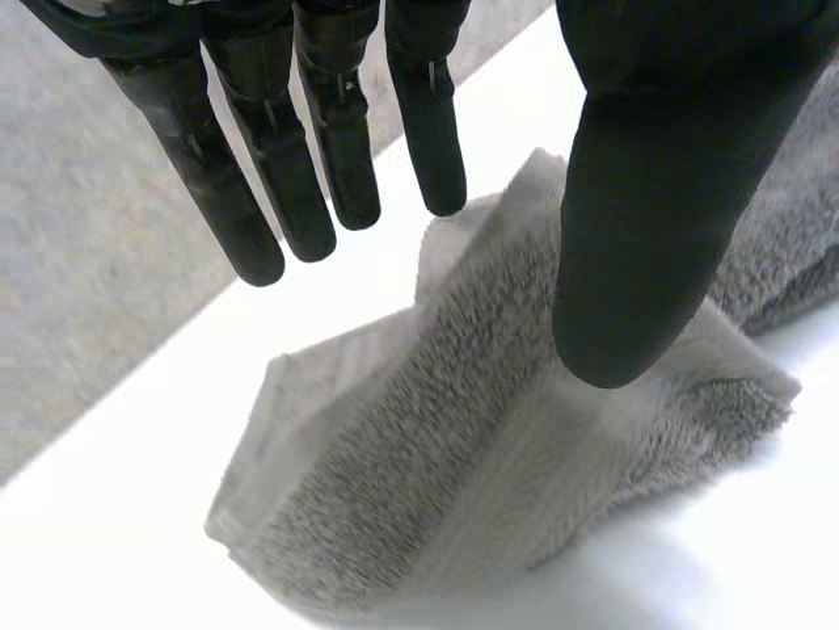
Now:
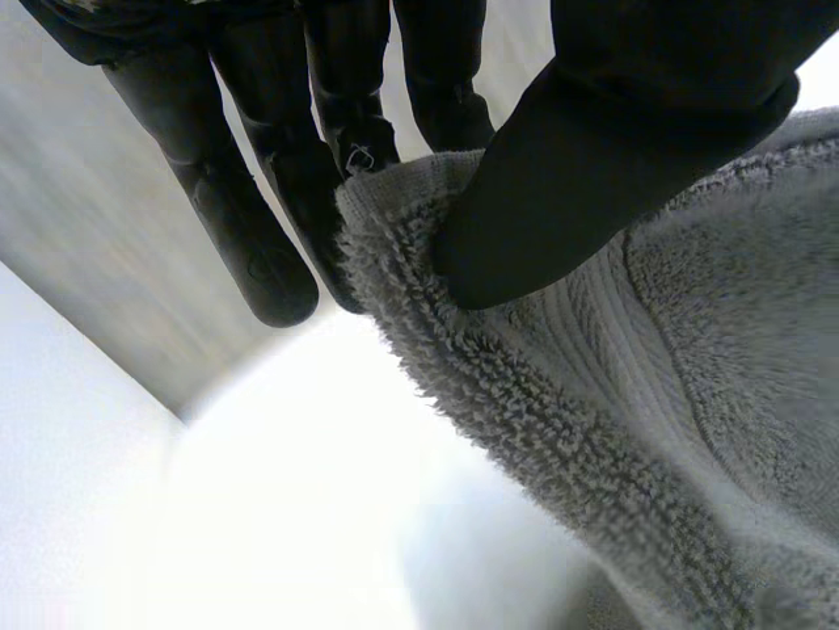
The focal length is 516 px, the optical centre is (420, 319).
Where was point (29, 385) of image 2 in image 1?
out of view
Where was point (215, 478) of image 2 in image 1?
out of view
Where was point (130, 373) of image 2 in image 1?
out of view
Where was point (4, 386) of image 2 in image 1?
out of view
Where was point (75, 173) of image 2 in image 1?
out of view
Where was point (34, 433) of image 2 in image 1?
out of view
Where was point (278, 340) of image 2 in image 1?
[48, 440]
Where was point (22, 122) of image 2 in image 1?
out of view
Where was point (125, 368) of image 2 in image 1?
out of view
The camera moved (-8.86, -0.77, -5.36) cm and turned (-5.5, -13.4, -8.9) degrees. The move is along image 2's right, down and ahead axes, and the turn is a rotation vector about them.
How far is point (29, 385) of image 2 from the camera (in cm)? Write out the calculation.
Same point in image 1: out of view, so can't triangulate
Depth by eye ≈ 50.1 cm
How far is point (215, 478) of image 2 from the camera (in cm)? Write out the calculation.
Same point in image 1: out of view, so can't triangulate
Depth by eye ≈ 55.4 cm
